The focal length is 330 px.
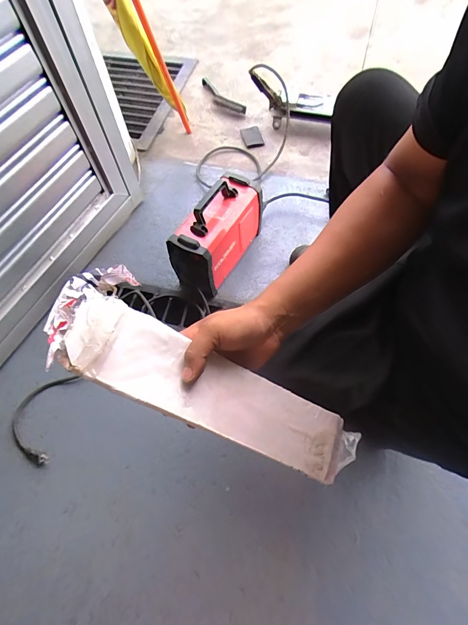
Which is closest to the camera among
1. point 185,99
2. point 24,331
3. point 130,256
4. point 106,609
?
point 106,609

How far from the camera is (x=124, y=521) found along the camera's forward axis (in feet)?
2.25

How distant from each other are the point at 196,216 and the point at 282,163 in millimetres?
545

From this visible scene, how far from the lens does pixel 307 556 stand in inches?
25.72

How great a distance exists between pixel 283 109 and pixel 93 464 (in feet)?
4.13

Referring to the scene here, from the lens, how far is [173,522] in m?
0.68

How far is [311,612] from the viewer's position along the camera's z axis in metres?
0.61

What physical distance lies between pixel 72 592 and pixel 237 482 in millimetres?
360

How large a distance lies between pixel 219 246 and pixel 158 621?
2.488 feet

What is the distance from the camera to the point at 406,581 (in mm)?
635

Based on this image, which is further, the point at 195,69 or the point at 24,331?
the point at 195,69

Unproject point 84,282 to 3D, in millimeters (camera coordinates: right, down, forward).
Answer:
(-158, -32, 355)

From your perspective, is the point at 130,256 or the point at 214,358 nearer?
the point at 214,358

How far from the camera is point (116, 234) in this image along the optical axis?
0.99 m

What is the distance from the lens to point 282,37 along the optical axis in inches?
63.58

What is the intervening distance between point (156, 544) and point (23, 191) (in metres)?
0.77

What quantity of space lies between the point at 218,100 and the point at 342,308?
123.9 cm

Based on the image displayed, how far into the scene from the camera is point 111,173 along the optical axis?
0.93 metres

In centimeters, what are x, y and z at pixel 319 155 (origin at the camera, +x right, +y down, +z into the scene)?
(30.3, -55.2, 118.0)

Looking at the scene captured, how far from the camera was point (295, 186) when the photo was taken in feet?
3.67

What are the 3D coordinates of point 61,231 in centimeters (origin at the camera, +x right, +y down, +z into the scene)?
(-43.2, -20.4, 83.9)

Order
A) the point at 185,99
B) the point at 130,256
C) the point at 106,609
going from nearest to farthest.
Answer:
1. the point at 106,609
2. the point at 130,256
3. the point at 185,99

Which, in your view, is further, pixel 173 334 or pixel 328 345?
pixel 328 345
